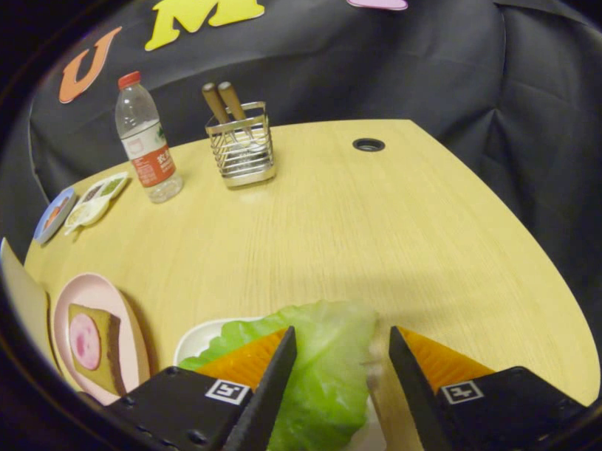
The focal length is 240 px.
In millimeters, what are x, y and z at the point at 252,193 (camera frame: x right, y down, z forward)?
(-67, -48, 314)

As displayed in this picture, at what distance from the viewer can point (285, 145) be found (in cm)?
41.0

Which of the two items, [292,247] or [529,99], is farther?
[529,99]

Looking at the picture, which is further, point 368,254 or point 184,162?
point 184,162

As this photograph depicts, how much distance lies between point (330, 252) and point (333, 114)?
54.8 centimetres

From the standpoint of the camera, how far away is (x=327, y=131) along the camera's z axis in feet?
1.436

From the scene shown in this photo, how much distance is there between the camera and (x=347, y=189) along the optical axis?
29.2 cm

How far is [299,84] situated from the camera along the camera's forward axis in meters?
0.531

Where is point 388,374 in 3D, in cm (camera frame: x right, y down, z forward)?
(5.5, 12.3, 12.8)

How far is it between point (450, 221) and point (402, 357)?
0.629ft

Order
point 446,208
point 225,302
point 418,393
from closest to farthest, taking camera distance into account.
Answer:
point 418,393
point 225,302
point 446,208

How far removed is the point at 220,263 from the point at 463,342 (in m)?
0.235

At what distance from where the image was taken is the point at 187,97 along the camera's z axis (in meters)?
0.511

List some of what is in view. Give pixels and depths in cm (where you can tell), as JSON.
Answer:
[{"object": "lettuce leaf", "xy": [316, 370], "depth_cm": 12.0}, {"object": "bread", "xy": [94, 344]}]

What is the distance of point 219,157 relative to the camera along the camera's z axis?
1.000ft

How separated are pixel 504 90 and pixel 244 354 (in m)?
0.850

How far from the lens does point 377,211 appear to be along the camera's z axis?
0.256 m

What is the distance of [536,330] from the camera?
11.0 centimetres
